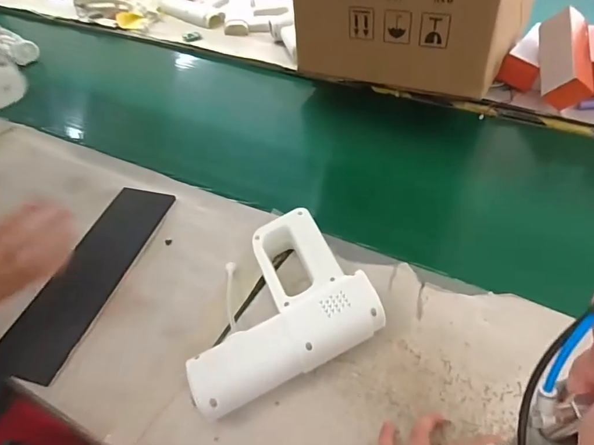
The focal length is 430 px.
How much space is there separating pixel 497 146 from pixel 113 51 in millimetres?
1090

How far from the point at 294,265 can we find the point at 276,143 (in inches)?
13.94

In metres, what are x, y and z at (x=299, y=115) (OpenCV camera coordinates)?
(0.008, -0.229, 0.924)

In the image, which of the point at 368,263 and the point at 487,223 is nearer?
the point at 368,263

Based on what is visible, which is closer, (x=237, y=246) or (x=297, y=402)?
(x=297, y=402)

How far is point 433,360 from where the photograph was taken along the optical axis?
46.3cm

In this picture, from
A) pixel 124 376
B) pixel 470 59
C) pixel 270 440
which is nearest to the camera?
pixel 270 440

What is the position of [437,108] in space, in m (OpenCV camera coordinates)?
(0.282, -0.228, 0.849)

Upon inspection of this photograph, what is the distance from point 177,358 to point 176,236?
0.637 feet

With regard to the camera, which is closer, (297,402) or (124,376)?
(297,402)

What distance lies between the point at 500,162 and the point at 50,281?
79.8 centimetres

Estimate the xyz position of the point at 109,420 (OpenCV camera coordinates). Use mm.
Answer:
(-201, 213, 475)

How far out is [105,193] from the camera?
694 mm

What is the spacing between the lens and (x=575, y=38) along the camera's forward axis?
742 mm

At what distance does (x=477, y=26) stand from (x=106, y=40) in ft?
3.577

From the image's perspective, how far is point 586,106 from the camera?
764 mm

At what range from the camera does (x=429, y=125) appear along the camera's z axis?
85.7cm

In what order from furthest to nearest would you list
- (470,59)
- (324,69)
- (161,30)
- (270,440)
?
(161,30)
(324,69)
(470,59)
(270,440)

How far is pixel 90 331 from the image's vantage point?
1.785 feet

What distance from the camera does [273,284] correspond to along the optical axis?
499mm

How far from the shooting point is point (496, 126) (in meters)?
0.821

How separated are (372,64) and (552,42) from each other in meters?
0.332

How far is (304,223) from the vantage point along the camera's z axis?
1.779 feet
